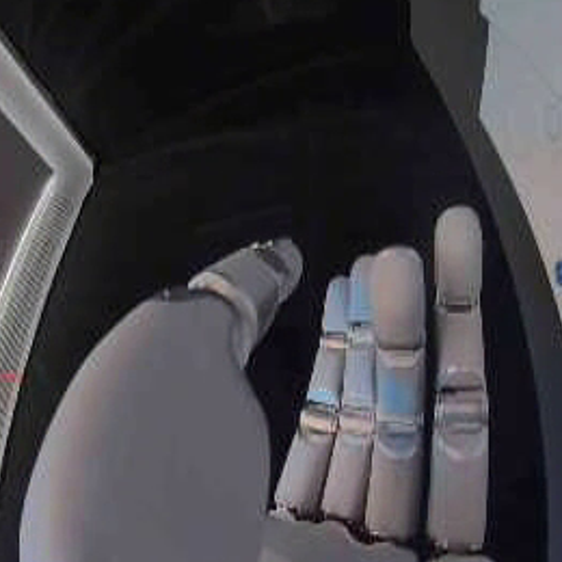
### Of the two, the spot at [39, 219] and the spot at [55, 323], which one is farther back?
spot at [39, 219]

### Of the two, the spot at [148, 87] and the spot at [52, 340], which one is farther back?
spot at [148, 87]

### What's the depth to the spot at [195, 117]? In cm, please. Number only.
120

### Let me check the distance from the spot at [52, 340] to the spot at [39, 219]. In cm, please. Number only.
58

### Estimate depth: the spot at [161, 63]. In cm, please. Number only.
110

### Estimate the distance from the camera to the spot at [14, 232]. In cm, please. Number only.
111

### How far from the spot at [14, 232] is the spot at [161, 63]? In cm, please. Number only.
98

